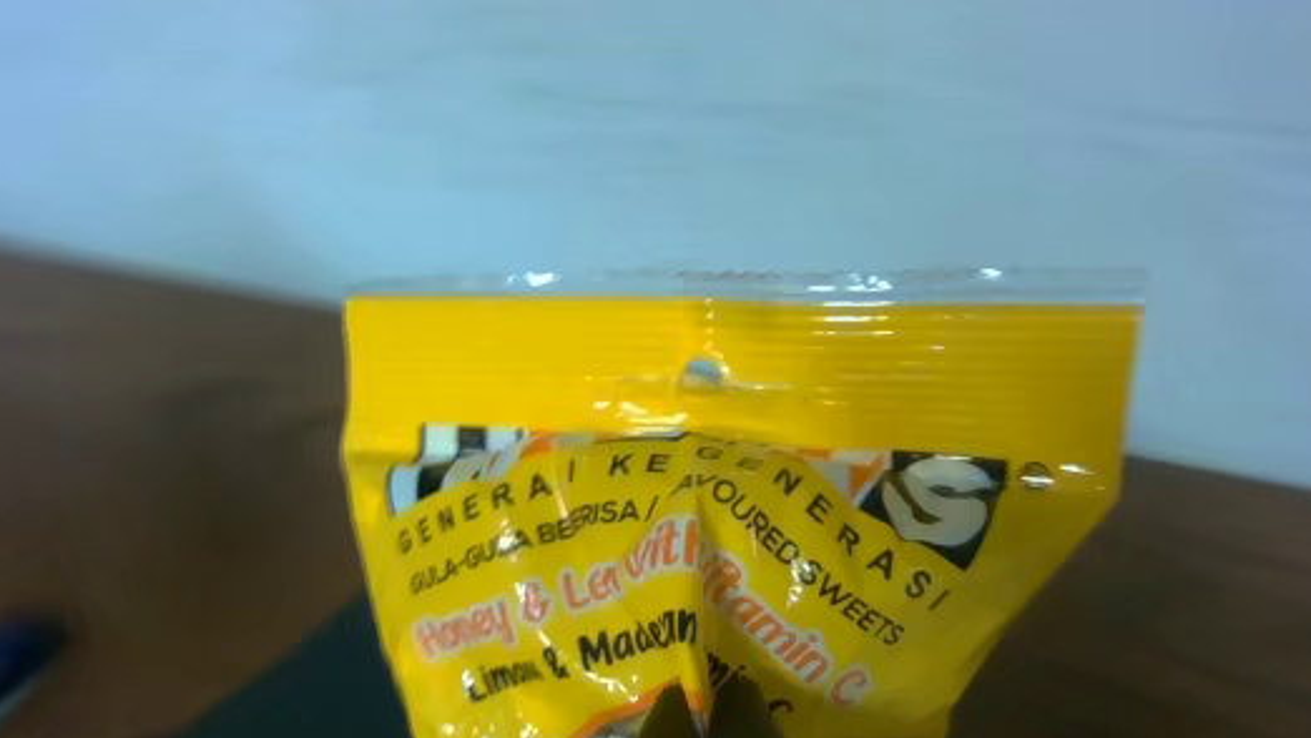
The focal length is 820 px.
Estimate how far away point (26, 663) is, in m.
0.375
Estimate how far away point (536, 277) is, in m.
0.482
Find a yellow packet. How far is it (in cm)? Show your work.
Location: (699, 485)
Endpoints: (372, 586), (1038, 586)
Span in pixels = 1038 - 372 = 666 px
True span ≈ 8.8 cm
Depth = focal length · true span / span in pixels = 820 · 8.8 / 666 = 10.8 cm
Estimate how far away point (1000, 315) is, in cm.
10.3
